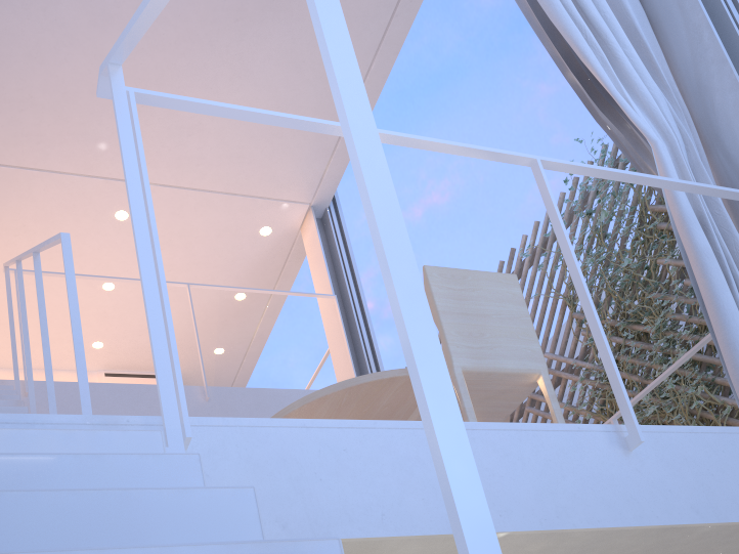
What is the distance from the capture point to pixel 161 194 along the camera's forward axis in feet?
12.9

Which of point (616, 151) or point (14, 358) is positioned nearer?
point (14, 358)

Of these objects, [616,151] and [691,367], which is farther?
[616,151]

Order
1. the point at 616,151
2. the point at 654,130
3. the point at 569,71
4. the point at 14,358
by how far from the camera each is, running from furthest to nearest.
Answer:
the point at 616,151
the point at 14,358
the point at 569,71
the point at 654,130

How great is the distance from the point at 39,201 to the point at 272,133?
102 centimetres

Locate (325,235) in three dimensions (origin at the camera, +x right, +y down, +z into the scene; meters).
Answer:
(-0.21, -0.18, 4.23)

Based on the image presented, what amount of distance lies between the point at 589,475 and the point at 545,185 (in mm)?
522

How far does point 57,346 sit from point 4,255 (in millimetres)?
697

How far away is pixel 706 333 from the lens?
4.09 metres

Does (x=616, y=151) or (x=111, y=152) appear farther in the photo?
(x=616, y=151)

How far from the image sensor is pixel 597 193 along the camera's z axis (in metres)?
5.09

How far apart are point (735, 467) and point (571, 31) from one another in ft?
3.82

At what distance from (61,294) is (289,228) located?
114 cm

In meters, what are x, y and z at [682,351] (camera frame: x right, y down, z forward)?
(1.43, 0.35, 4.07)

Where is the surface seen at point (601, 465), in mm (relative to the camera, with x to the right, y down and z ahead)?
(329, 257, 1194)

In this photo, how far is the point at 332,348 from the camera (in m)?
3.86

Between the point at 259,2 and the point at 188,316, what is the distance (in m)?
1.69

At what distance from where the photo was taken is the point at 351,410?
170 centimetres

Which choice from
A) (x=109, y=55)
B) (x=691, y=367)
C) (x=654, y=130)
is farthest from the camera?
(x=691, y=367)

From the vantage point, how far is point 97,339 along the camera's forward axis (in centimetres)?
454

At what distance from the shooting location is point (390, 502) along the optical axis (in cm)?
101

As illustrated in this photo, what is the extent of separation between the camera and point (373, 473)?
103cm

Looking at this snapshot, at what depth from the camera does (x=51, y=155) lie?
12.0 ft
